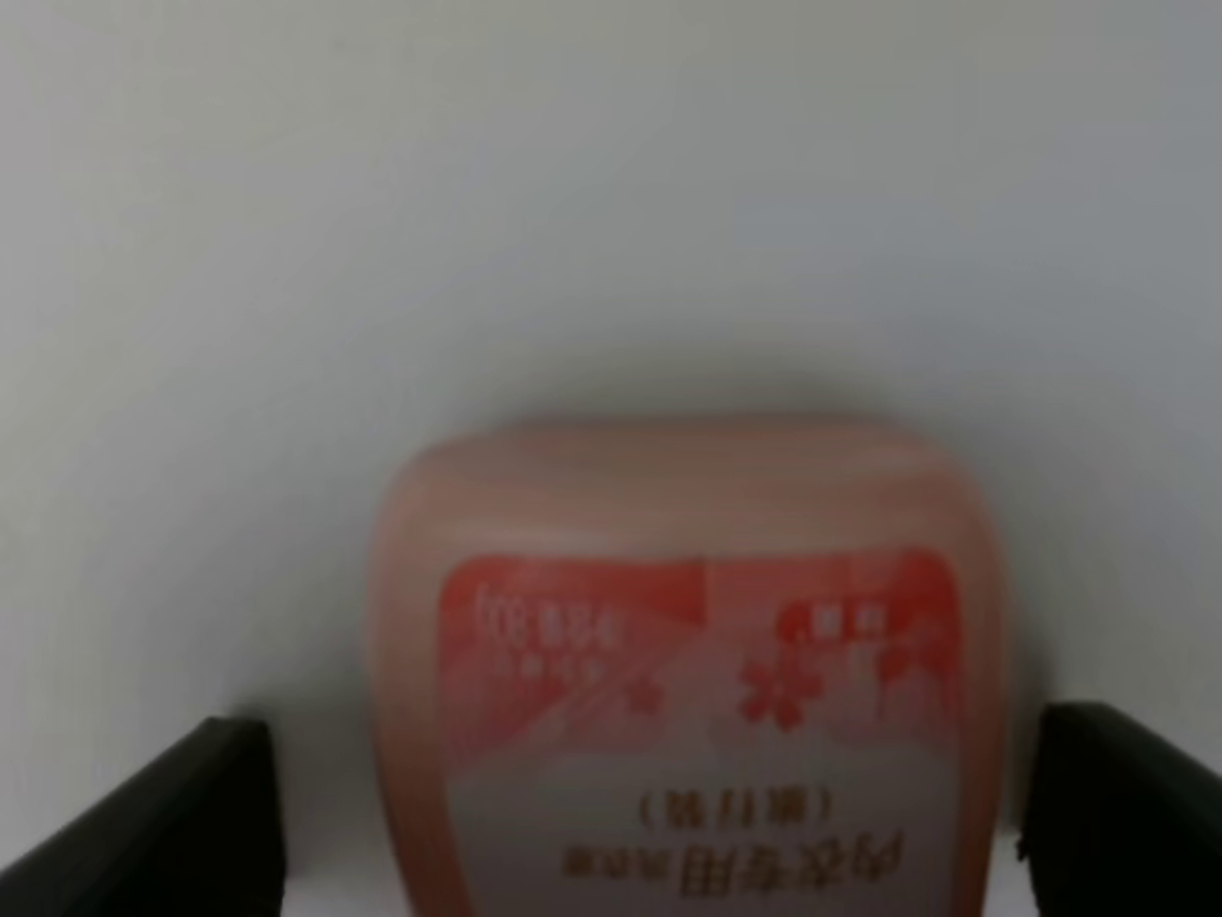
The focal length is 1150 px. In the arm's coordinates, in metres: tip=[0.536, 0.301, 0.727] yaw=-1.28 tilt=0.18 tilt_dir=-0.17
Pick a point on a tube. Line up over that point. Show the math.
Tube: pixel (688, 667)
Going straight down, the gripper lands at: (652, 750)
Offset right in the picture ≈ 0.000 m
Offset up in the picture ≈ 0.022 m
Picture right, in the arm's axes = (cos(yaw), sin(yaw)) = (cos(-1.28), sin(-1.28)) = (0.287, -0.958)
Picture up, in the arm's axes = (-sin(yaw), cos(yaw)) = (0.958, 0.287)
Move = offset right · picture right + offset up · picture up = 0.000 · (0.287, -0.958) + 0.022 · (0.958, 0.287) = (0.021, 0.006) m
New position = tip + move = (0.536, 0.301) + (0.021, 0.006) = (0.557, 0.307) m
Distance to move = √(0.021² + 0.006²) = 0.022 m
Lined up before moving (within 0.02 m)? 0.022 ≥ 0.02, so no
